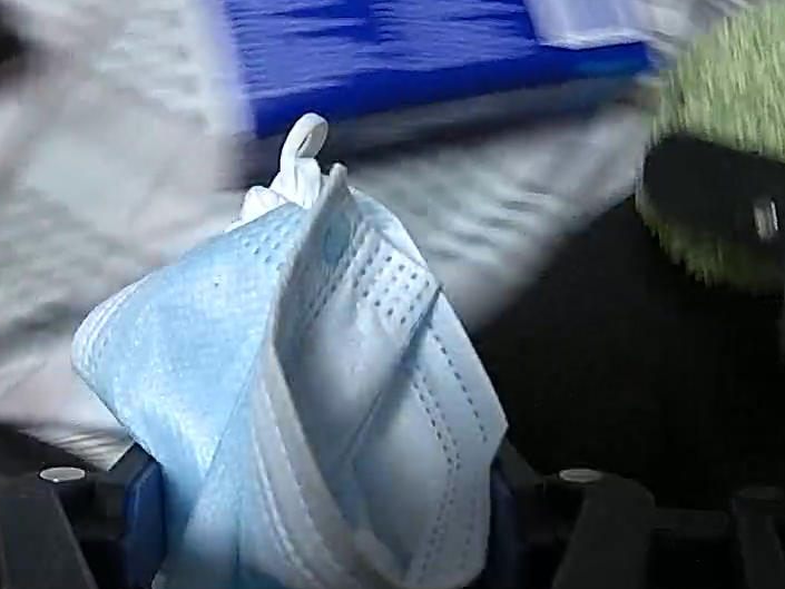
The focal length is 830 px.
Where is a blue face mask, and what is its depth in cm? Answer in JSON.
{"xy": [305, 384], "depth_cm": 12.0}
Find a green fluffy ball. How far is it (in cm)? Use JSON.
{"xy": [781, 82], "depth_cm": 15.8}
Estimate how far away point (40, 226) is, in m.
0.283
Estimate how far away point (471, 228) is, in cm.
30.0
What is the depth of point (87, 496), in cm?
10.7
